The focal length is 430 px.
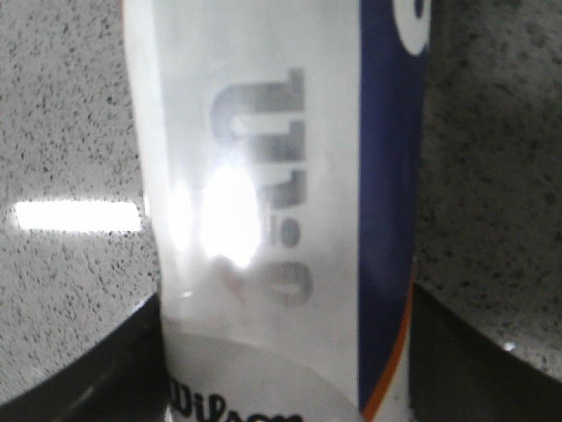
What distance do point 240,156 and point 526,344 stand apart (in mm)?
119

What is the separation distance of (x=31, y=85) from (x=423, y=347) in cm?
19.9

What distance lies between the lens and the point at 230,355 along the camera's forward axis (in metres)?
0.08

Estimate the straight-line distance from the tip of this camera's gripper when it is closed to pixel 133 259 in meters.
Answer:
0.11

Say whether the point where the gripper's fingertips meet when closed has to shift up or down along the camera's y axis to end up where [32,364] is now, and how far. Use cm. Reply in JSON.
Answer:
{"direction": "down", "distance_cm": 5.9}

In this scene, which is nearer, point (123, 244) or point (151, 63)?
point (151, 63)

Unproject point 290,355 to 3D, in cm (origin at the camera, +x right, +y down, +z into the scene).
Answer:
(0.2, 2.9, 8.1)

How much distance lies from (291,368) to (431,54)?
10.1 centimetres

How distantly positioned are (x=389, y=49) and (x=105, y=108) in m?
0.15

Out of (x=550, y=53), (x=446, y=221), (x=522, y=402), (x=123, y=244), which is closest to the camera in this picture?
(x=522, y=402)

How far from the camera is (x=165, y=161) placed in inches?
3.12

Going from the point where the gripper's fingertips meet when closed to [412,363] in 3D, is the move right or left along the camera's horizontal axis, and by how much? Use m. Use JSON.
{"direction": "right", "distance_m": 0.028}

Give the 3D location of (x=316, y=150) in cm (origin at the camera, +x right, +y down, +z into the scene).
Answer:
(0.7, -0.9, 7.4)

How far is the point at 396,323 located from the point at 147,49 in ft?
0.23

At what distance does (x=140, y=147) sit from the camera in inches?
3.32

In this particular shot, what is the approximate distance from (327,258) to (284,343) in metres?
0.02

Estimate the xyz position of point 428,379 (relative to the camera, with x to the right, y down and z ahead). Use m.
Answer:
(0.032, 0.038, 0.094)

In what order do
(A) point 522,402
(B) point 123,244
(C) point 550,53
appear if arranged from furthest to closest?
1. (B) point 123,244
2. (C) point 550,53
3. (A) point 522,402

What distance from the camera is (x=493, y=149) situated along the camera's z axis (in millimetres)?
131

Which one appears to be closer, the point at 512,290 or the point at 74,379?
the point at 74,379

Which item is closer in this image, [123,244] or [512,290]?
[512,290]

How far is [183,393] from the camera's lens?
0.09 m

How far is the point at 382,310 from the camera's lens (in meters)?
0.08

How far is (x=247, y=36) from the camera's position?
7.0cm

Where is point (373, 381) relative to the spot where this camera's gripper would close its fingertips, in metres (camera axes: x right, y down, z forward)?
(0.016, 0.004, -0.030)

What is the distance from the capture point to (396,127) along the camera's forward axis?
0.08 metres

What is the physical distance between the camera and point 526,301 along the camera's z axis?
0.14 m
